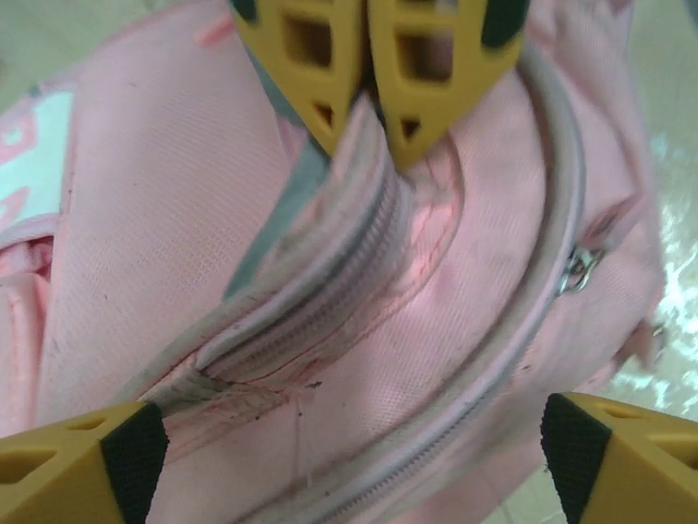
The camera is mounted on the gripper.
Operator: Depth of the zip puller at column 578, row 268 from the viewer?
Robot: I'd estimate 9.6 cm.
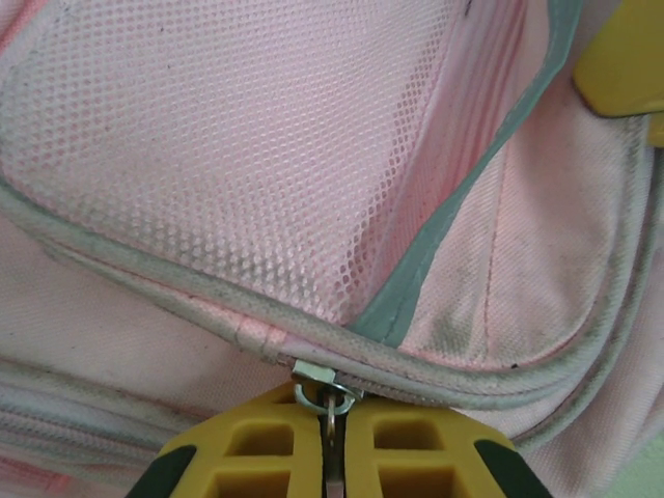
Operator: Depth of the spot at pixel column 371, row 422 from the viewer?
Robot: I'd estimate 7.0 cm.
